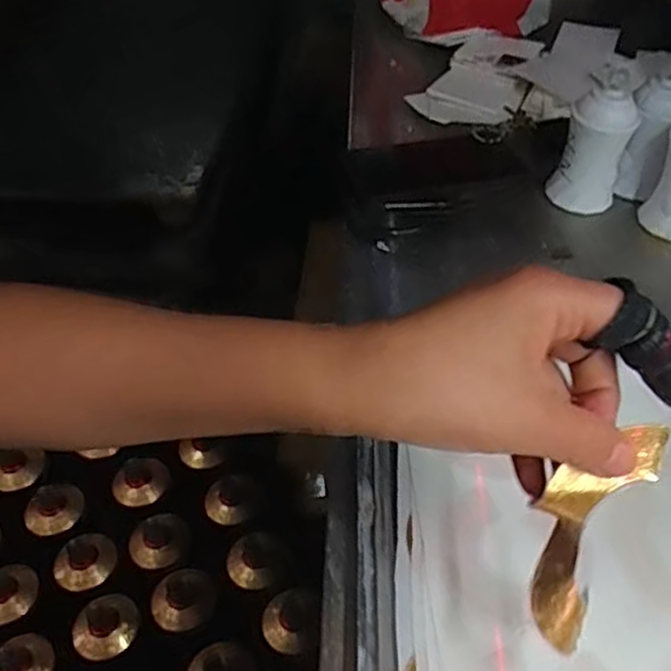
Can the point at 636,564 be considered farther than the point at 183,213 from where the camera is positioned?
No

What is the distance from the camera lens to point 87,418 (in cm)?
31.3

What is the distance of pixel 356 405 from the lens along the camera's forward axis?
0.806 feet

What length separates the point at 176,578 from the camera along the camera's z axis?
0.85 m

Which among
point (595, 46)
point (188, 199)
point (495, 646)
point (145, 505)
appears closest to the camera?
point (495, 646)

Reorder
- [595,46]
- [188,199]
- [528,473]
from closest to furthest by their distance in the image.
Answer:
[528,473], [595,46], [188,199]

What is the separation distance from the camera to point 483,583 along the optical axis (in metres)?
0.39

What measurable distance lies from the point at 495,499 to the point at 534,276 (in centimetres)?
21.6

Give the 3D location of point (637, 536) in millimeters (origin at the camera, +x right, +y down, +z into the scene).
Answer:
(177, 118, 410)

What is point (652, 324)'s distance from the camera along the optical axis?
263 mm

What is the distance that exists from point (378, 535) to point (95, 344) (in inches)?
7.74

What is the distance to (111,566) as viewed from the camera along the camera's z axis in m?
0.88

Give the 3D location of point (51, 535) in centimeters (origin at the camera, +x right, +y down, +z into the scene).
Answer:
(-37.2, 26.3, 92.3)

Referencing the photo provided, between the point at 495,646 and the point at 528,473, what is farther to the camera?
the point at 495,646

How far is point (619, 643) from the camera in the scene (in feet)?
1.23

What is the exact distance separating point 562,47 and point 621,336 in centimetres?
65.9

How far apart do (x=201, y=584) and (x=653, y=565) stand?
1.921 feet

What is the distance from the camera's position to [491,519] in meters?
0.42

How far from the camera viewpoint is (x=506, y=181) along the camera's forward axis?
2.073 ft

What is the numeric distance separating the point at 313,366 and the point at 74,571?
0.75m

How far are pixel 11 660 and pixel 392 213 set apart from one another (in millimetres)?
649

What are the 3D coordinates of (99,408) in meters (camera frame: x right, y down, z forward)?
(-0.103, 0.032, 0.307)

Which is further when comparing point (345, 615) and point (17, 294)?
point (345, 615)
